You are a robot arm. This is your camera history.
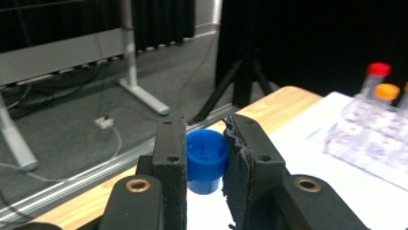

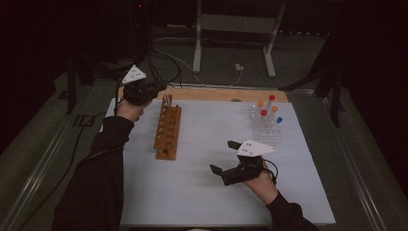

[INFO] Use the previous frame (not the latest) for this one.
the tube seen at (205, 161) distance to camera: 0.1 metres
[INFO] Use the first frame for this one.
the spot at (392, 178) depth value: 0.4 metres
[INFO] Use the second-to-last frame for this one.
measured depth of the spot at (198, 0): 2.7 metres
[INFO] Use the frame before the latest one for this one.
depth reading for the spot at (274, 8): 1.4 metres
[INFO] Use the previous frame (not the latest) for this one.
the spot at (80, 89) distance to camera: 1.8 metres
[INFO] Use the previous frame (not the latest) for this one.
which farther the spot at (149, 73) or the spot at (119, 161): The spot at (149, 73)
